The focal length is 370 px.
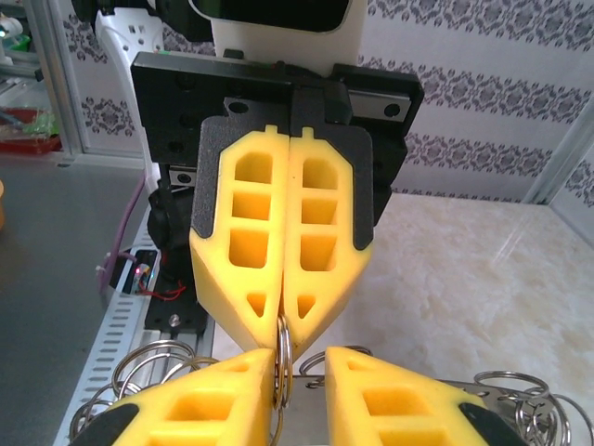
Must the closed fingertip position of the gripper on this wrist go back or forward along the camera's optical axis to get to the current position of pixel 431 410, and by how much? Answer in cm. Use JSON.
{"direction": "back", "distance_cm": 3.1}

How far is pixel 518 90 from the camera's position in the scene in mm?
708

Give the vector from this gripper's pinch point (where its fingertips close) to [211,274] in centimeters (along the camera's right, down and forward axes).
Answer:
(-2.3, -2.3, 0.1)

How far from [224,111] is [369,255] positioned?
0.220 ft

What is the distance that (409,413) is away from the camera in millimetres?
71

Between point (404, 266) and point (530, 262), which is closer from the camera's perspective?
point (404, 266)

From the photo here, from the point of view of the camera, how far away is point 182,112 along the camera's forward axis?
12.6 cm

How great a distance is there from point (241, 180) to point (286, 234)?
2.3cm

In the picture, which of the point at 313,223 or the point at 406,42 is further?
the point at 406,42

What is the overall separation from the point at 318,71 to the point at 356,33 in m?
0.021

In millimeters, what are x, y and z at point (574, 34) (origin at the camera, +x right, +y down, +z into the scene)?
(498, -344, 649)

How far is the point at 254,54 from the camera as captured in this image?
0.442ft

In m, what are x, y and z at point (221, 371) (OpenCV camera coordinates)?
(-0.016, 0.030, 0.077)

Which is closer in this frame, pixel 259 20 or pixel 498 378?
pixel 259 20

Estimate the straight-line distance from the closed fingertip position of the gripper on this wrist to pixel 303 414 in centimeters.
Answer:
32.2

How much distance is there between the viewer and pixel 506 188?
858mm

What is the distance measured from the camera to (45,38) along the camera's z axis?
1.864ft

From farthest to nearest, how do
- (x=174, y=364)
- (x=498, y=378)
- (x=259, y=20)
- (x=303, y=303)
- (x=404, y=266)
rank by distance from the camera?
(x=404, y=266)
(x=498, y=378)
(x=174, y=364)
(x=259, y=20)
(x=303, y=303)

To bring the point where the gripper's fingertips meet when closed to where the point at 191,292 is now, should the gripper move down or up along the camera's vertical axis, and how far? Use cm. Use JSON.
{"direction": "down", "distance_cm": 4.8}

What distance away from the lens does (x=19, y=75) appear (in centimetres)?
90.0

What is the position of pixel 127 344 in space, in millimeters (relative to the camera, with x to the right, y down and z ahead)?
(-190, 131, 406)

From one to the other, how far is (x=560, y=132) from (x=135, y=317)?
885mm

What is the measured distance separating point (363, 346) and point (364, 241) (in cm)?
38.4

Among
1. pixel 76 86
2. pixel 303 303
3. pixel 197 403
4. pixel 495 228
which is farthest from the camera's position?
pixel 495 228

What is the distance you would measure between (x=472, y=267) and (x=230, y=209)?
598mm

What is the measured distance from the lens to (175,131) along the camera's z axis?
0.131m

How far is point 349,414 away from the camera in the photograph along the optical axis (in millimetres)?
60
